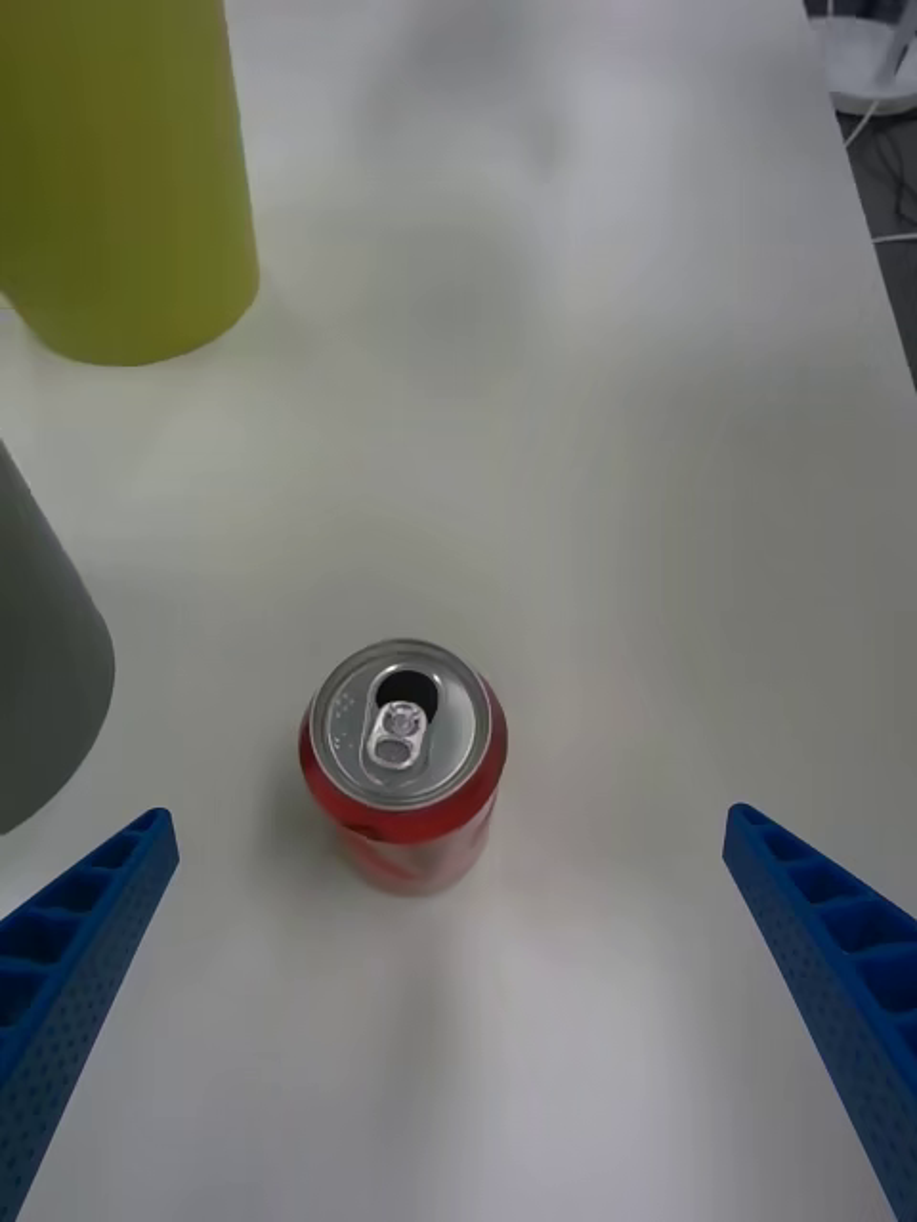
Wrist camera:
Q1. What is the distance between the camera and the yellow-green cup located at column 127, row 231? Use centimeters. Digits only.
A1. 39.4

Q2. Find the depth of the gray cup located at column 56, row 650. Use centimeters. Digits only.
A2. 30.3

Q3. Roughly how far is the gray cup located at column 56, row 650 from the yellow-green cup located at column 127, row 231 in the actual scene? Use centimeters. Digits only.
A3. 23.6

